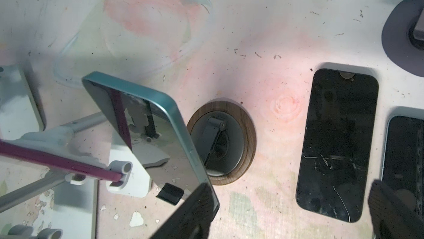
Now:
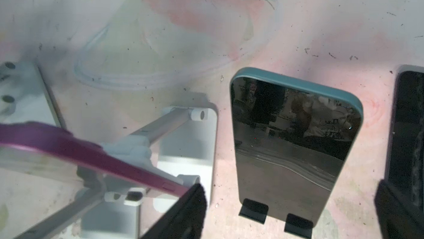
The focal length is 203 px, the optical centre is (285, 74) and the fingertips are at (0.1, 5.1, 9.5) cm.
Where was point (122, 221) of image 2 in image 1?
[83, 198]
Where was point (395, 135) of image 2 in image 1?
[310, 130]
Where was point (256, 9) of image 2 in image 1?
[194, 14]
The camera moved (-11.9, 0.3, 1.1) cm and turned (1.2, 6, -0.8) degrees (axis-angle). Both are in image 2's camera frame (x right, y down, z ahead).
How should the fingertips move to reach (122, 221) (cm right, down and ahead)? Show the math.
Match in image 1: (83, 198)
Lens distortion: small
Without the rotation = (83, 198) rotated by (-1.2, -6, 0.8) degrees = (30, 217)
Shift in x = 30 - 122 = -92 px
Pixels from centre = 30 - 285 = -255 px
Depth = (focal length * move right - pixels from centre * move ahead) / shift = (203 * (-11.9) - (-255) * 1.1) / (-92) = (-2415.7 - (-280.5)) / (-92) = -2135.2 / (-92) = 23.2 cm
Right of the camera: about -18.8 cm
Down from the camera: about 15.7 cm
From the fingertips = (right, down, depth) - fingertips = (-18.8, 15.7, 23.2) - (0.1, 5.1, 9.5) = (-18.9, 10.6, 13.7) cm
Between the fingers? no
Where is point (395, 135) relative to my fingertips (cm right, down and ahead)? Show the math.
Match in image 1: (310, 130)
Lens distortion: small
Without the rotation = (310, 130) rotated by (-1.2, -6, 0.8) degrees = (288, 134)
Shift in x = 288 - 395 = -107 px
Pixels from centre = 288 - 285 = 3 px
Depth = (focal length * move right - pixels from centre * move ahead) / shift = (203 * (-11.9) - 3 * 1.1) / (-107) = (-2415.7 - 3.3) / (-107) = -2419 / (-107) = 22.6 cm
Right of the camera: about 12.3 cm
Down from the camera: about 6.3 cm
From the fingertips = (right, down, depth) - fingertips = (12.3, 6.3, 22.6) - (0.1, 5.1, 9.5) = (12.2, 1.2, 13.1) cm
Between the fingers? no
